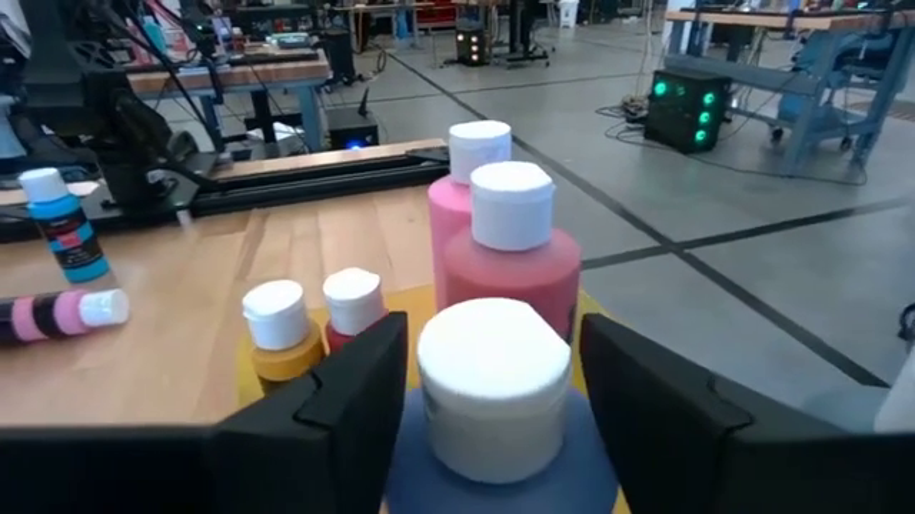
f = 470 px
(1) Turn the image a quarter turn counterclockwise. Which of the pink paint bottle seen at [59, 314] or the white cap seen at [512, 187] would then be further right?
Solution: the pink paint bottle
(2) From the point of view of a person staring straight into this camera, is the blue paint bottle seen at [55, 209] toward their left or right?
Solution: right
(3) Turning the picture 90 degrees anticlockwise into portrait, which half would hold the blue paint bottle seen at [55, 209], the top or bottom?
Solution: bottom
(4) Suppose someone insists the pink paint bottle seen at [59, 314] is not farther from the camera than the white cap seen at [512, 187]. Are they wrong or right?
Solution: wrong
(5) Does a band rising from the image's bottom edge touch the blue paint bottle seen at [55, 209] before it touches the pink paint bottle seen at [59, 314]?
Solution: no
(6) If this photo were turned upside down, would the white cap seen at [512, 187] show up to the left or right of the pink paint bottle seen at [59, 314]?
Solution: left
